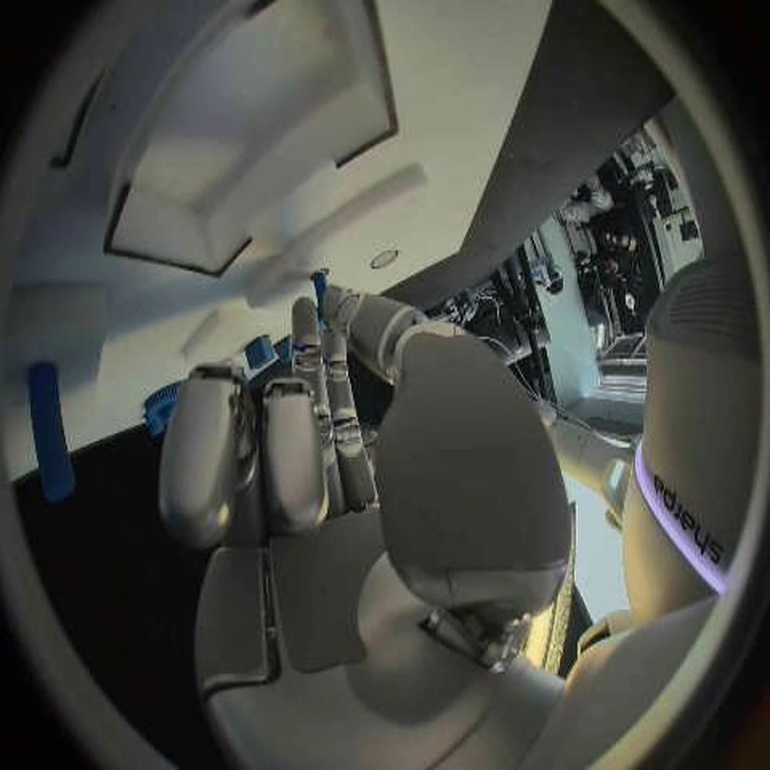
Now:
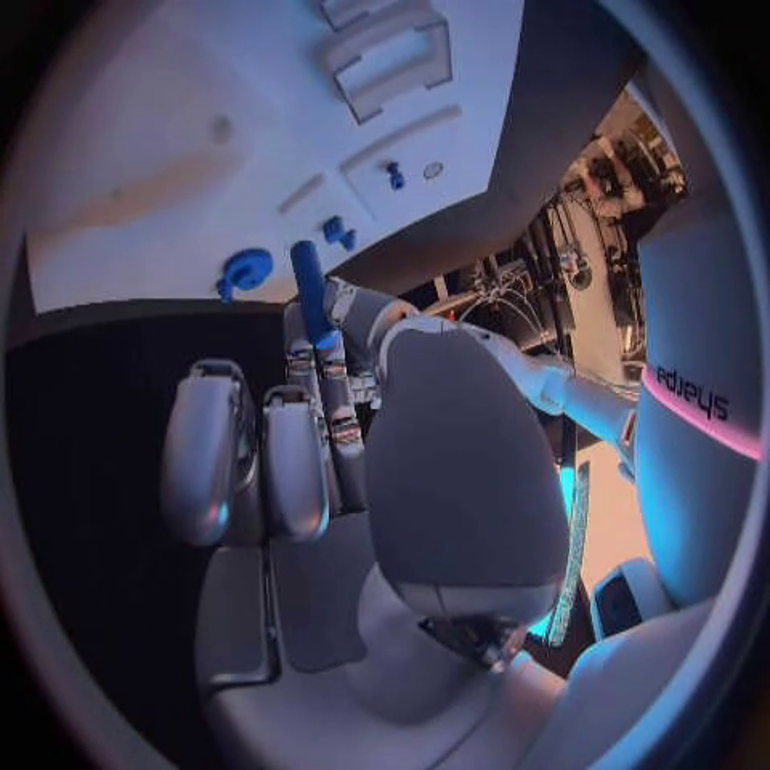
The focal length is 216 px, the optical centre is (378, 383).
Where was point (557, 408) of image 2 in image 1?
hidden
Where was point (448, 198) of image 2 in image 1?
[411, 270]
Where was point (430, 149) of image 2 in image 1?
[378, 239]
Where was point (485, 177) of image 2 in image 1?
[457, 242]
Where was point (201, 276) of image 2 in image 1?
[127, 419]
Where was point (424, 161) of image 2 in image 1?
[370, 254]
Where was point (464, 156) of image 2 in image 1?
[430, 229]
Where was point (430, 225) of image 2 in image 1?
[391, 295]
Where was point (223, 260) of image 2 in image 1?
[145, 404]
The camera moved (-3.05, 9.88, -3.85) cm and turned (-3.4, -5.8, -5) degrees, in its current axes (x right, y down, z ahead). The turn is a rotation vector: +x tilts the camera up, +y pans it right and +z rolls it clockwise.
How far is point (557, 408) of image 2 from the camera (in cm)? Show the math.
Match in image 1: hidden, so can't triangulate
Depth ≈ 42.5 cm
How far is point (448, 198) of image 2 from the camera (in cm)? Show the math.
Match in image 1: (411, 270)
Lens distortion: too large to triangulate
Depth ≈ 24.5 cm
